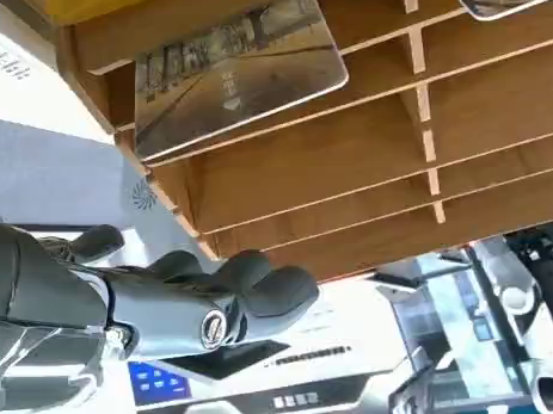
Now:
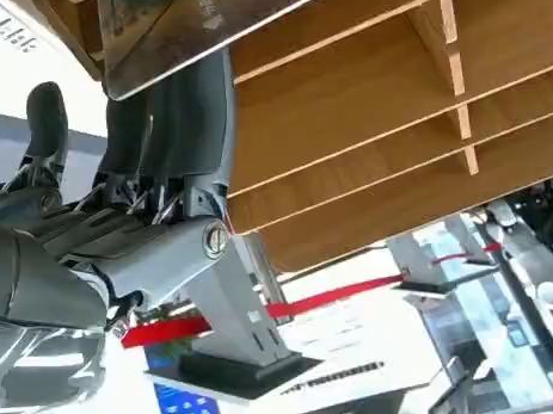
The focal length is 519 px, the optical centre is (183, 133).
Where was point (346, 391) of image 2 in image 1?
[312, 372]
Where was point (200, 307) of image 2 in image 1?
hidden
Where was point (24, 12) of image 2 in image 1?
[20, 47]
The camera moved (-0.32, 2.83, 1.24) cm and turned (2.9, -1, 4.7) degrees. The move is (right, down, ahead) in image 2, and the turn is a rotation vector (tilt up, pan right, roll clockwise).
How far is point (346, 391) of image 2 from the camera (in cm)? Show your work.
In image 1: (312, 372)
Lens distortion: small
Corrected for the turn = (312, 372) rotated by (-2.9, 1, -4.7) degrees = (346, 394)
Shift in y = 394 - 391 = 3 px, too small to triangulate
Depth ≈ 700.5 cm
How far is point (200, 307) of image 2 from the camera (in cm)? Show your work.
In image 1: hidden, so can't triangulate
Depth ≈ 140.4 cm
